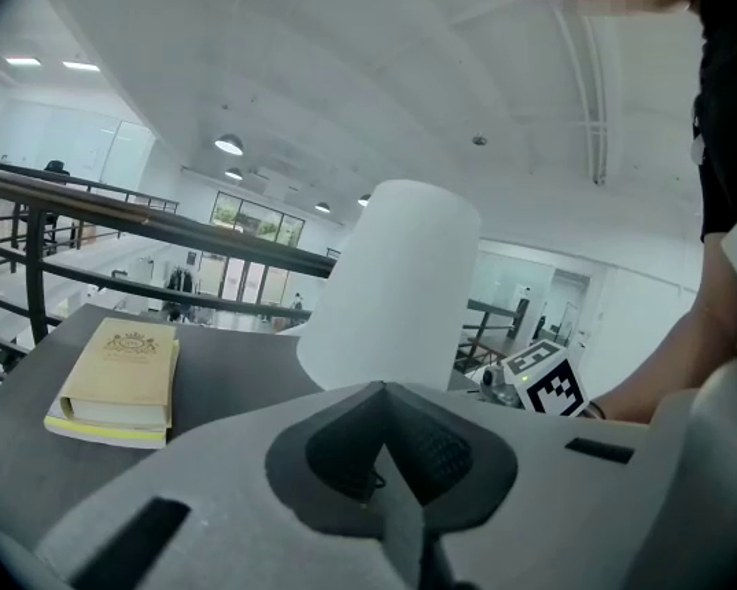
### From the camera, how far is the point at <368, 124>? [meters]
3.289 meters

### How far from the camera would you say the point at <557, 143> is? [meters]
1.930 meters

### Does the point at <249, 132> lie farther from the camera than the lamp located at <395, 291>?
yes

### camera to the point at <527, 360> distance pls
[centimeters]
17.7 centimeters

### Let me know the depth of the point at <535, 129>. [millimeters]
1942 millimeters

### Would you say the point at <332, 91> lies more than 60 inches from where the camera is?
yes

